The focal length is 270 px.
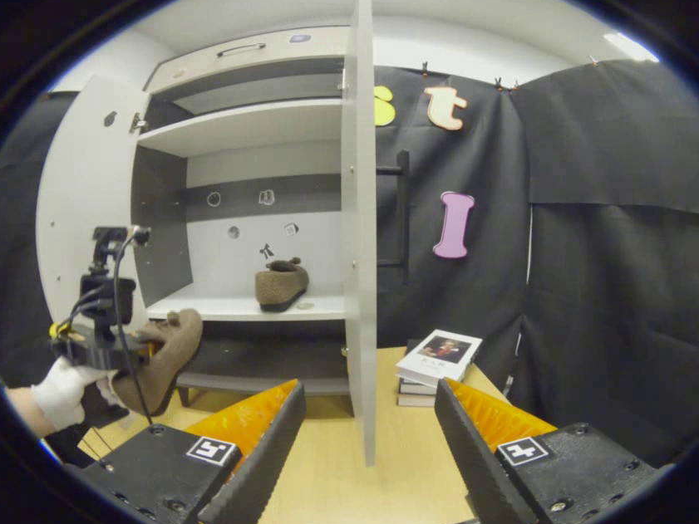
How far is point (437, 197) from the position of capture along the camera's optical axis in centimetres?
99.0

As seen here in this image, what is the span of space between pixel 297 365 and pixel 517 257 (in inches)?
40.07

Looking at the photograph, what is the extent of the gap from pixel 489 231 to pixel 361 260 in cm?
97.9

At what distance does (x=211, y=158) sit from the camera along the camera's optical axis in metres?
0.68

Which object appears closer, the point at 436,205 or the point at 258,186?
the point at 258,186

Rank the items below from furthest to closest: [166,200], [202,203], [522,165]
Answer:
[522,165], [202,203], [166,200]

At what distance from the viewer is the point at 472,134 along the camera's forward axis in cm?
97.2

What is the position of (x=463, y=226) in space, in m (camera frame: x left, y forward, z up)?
(-0.452, 0.987, 0.169)

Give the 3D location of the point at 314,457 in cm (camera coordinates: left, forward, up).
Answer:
(8.2, 39.9, -45.2)

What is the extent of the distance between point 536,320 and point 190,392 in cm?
136.4

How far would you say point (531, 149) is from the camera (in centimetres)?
90.5

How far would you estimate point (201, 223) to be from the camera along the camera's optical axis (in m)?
0.71

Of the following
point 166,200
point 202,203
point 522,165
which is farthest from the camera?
point 522,165

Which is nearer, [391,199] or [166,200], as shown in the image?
[166,200]

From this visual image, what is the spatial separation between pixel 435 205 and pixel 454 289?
0.40m

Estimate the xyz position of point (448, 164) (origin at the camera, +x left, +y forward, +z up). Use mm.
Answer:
(-399, 980, 465)

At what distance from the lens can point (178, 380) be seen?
46.7cm

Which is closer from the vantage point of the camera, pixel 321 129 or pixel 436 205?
pixel 321 129

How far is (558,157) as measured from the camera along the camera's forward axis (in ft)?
2.46

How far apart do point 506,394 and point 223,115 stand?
1.72 meters

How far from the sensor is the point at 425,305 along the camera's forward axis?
1032 millimetres

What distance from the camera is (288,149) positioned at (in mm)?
701

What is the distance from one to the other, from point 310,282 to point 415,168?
0.66 meters
